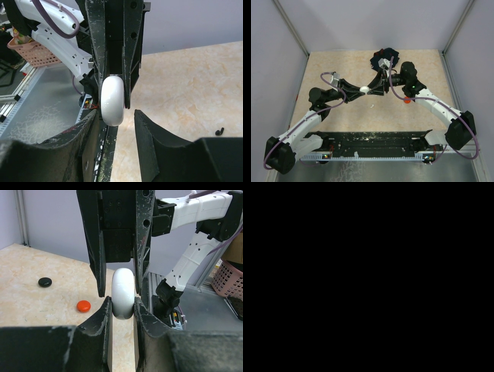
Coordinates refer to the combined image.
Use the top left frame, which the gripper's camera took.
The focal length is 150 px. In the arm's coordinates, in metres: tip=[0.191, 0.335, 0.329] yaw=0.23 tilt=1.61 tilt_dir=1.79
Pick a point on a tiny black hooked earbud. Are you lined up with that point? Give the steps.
Tiny black hooked earbud: at (219, 131)
Where the gripper would land if lowered straight down: (117, 112)
Offset right in the image ≈ 0.208 m
Offset up in the image ≈ 0.102 m (measured parallel to the ground, though from here the point appears below the landing spot)
Image right, in the arm's axes = (cos(yaw), sin(yaw)) = (cos(0.23), sin(0.23)) = (0.974, 0.228)
Image up, in the arm's axes = (-sin(yaw), cos(yaw)) = (-0.228, 0.974)
Move = offset right * image right + offset up * image up = 0.208 * (0.974, 0.228) + 0.102 * (-0.228, 0.974) = (0.179, 0.147) m
New position = tip + move = (0.191, 0.335) + (0.179, 0.147) = (0.370, 0.482) m
Distance to move = sqrt(0.179^2 + 0.147^2) = 0.232 m
Lined up (within 0.02 m)? 0.232 >= 0.02, so no
